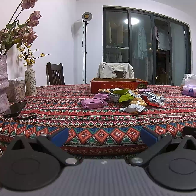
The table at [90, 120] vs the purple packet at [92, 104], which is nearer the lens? the table
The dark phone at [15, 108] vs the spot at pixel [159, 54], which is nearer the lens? the dark phone at [15, 108]
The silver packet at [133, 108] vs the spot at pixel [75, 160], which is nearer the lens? the spot at pixel [75, 160]
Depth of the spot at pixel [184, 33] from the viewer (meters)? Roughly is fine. 1.89 meters
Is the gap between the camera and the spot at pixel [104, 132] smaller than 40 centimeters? yes
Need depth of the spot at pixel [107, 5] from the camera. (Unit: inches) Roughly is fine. 71 inches
